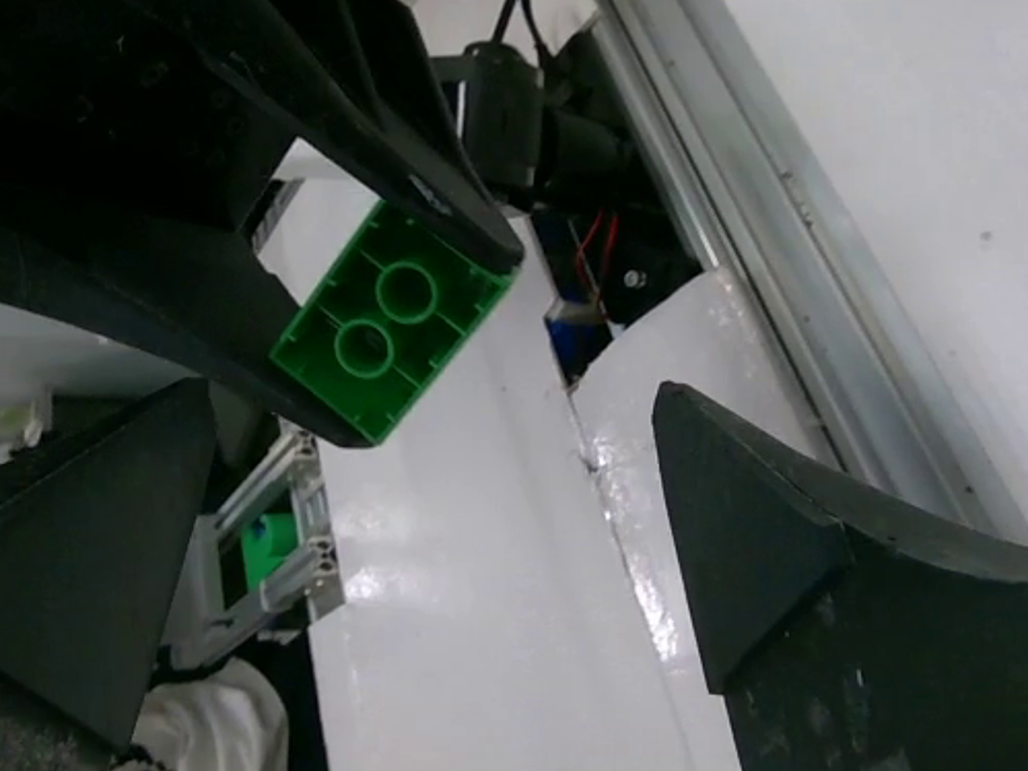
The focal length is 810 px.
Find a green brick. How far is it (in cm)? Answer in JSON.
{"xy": [400, 299], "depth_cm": 16.7}
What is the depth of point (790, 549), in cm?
8.7
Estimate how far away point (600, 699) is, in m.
0.492
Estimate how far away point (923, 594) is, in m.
0.062
